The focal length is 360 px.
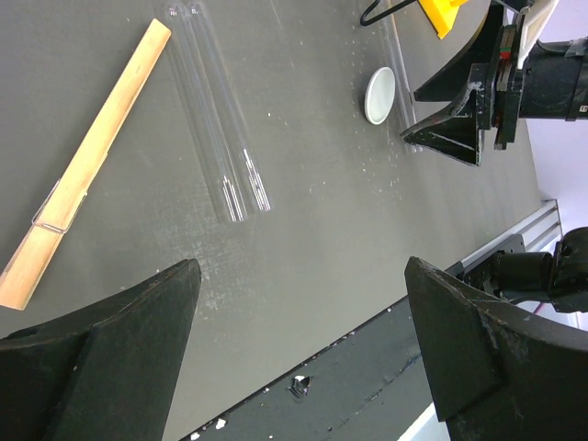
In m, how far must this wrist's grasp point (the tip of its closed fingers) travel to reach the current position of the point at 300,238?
0.138

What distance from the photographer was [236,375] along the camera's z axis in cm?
24.2

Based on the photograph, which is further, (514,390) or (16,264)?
(16,264)

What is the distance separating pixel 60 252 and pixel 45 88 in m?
0.086

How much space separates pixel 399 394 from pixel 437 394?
25.7 centimetres

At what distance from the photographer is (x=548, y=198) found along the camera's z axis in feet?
2.276

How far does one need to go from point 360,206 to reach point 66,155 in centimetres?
23.3

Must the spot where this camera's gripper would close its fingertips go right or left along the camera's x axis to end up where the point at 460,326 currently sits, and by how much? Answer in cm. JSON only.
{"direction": "right", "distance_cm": 4.3}

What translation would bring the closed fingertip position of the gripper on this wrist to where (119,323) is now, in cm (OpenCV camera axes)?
(-4.4, 0.6, -6.3)

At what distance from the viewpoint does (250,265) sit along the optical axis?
0.256 m

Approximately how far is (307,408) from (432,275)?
20.3 centimetres

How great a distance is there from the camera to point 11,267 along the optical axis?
0.159m

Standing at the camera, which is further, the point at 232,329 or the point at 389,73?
the point at 389,73

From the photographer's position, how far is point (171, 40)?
0.758 feet

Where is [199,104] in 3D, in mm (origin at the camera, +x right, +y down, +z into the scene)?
(-66, -79, 240)

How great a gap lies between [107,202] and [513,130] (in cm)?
30.2

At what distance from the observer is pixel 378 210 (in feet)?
1.146

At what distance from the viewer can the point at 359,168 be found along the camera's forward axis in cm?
33.7

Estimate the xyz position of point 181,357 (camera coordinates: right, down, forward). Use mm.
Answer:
(-42, 49, 129)

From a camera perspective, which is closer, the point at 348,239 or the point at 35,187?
the point at 35,187

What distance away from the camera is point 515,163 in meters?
0.582

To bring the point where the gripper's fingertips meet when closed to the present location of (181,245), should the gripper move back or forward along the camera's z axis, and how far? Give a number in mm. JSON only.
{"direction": "forward", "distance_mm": 77}

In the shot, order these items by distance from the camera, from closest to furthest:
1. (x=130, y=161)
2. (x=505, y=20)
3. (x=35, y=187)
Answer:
(x=35, y=187)
(x=130, y=161)
(x=505, y=20)

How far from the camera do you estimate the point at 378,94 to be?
0.340 metres

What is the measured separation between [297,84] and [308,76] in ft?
0.052

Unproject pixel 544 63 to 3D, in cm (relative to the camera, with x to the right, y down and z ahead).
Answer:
(18.4, -11.8, 26.5)

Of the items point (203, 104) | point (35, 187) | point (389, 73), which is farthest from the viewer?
point (389, 73)
